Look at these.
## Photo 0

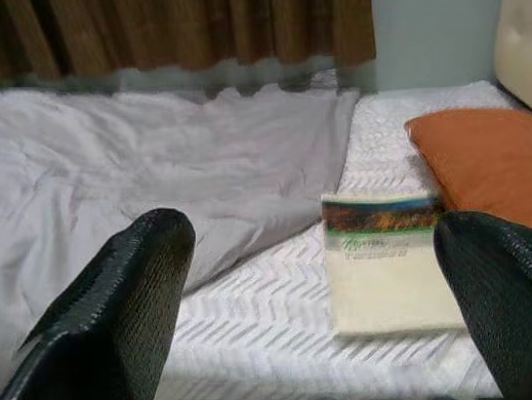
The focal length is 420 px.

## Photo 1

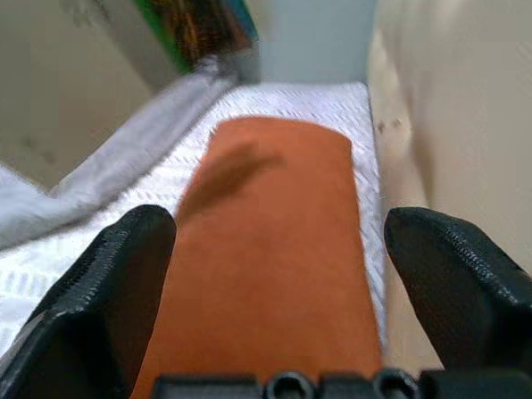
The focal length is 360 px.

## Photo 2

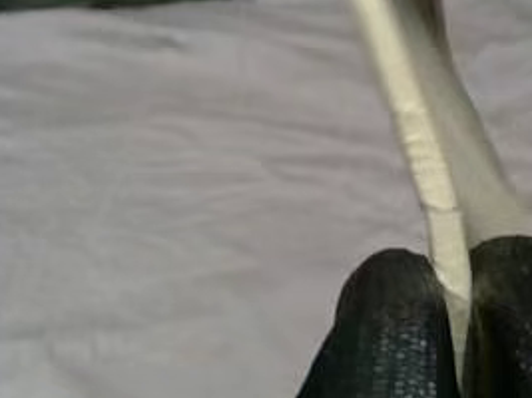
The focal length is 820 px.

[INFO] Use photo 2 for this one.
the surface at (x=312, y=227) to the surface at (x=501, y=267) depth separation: 579mm
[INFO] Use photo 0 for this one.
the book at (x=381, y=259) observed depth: 533mm
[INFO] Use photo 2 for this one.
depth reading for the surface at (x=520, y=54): 855mm
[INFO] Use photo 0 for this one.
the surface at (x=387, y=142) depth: 860mm
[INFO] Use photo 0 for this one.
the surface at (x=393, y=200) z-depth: 654mm
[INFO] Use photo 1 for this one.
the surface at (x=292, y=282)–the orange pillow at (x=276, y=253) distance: 32mm
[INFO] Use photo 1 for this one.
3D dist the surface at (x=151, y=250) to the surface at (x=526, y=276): 76mm
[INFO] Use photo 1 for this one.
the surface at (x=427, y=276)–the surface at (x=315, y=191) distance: 310mm
